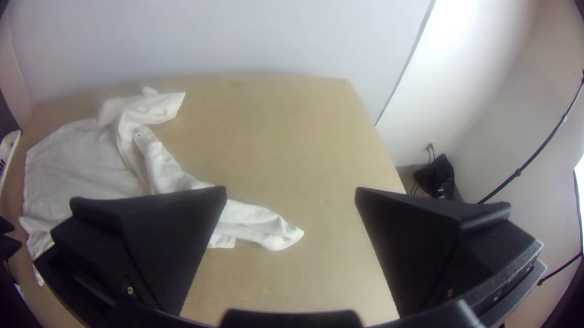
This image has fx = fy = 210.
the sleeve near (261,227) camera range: 26 centimeters
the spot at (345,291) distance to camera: 23 centimeters
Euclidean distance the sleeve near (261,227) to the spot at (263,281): 8 centimeters
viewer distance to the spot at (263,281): 23 centimeters
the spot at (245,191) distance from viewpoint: 31 centimeters
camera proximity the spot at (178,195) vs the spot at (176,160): The spot at (178,195)
